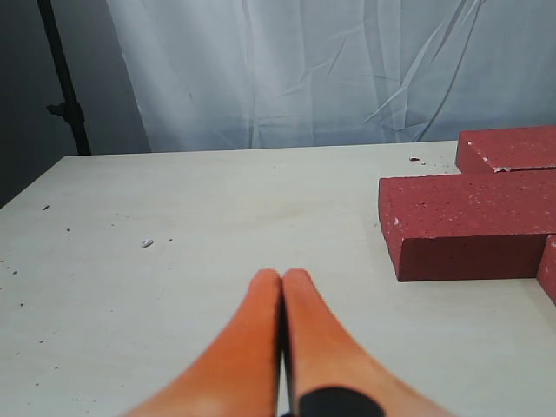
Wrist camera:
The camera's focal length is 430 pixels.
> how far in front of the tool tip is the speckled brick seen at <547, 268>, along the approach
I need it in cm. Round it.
approximately 23 centimeters
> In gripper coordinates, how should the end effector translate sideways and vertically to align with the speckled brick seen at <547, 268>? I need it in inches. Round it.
right: 9 inches, then down: 5 inches
